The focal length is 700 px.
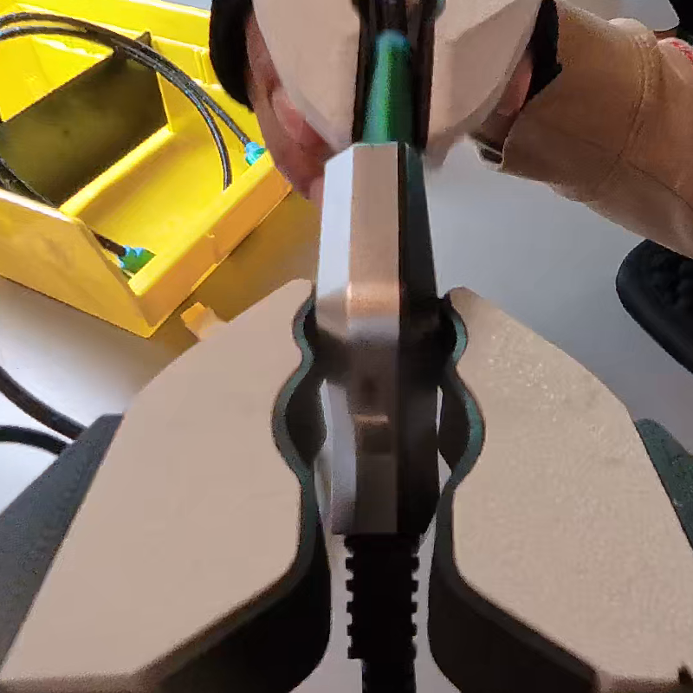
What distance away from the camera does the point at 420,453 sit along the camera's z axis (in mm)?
115

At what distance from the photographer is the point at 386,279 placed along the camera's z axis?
4.15 inches

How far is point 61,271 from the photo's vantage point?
1.355 ft

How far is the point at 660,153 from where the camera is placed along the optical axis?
316mm

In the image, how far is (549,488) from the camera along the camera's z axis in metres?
0.082

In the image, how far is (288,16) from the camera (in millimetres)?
149

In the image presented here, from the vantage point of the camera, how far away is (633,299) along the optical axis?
0.408m

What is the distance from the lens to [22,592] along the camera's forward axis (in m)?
0.072
